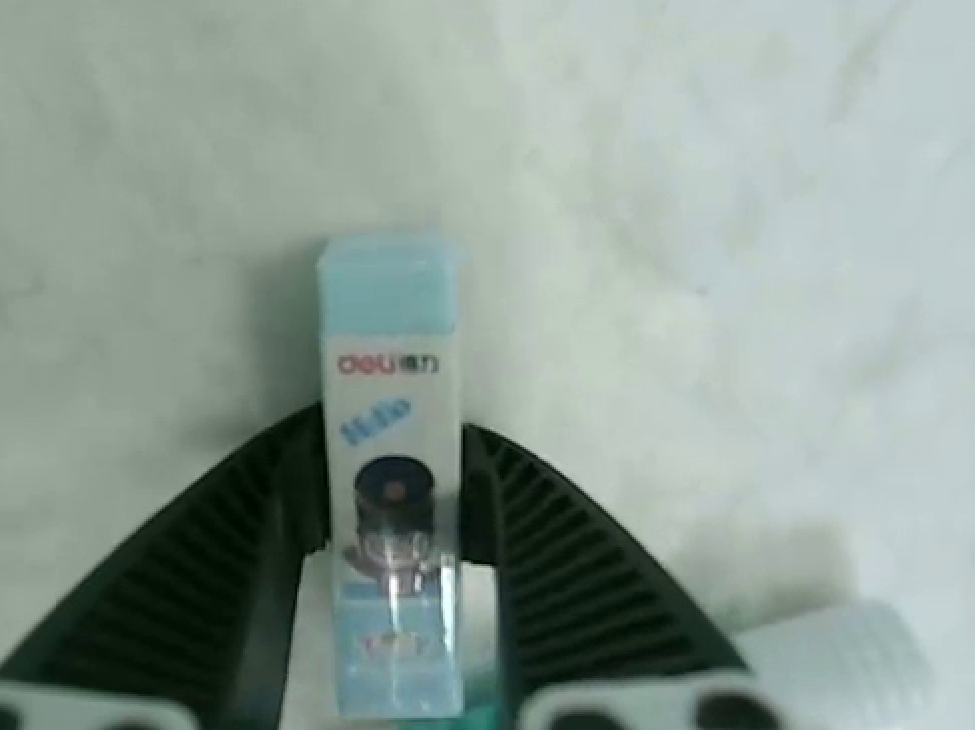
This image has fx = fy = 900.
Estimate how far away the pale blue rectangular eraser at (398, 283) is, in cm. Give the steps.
True size: about 1.6 cm
Opposite edges: (319, 283), (456, 283)
Size in the image = 456 - 319 = 137 px
Distance = focal length * true size / size in the image = 900 * 1.6 / 137 = 10.5 cm
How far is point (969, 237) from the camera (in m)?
0.121
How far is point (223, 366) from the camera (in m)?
0.124
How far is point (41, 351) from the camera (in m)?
0.123
